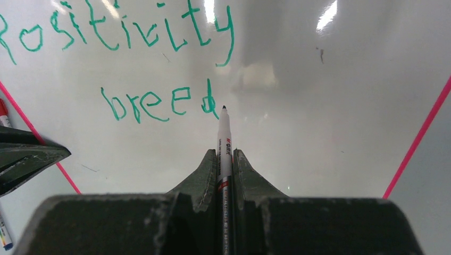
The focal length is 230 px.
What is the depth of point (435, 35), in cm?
16.8
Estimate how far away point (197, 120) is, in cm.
23.7
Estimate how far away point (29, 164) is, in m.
0.263
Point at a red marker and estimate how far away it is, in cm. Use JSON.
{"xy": [5, 122], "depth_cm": 25.8}
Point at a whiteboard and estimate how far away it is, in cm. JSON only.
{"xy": [324, 70], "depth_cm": 19.3}
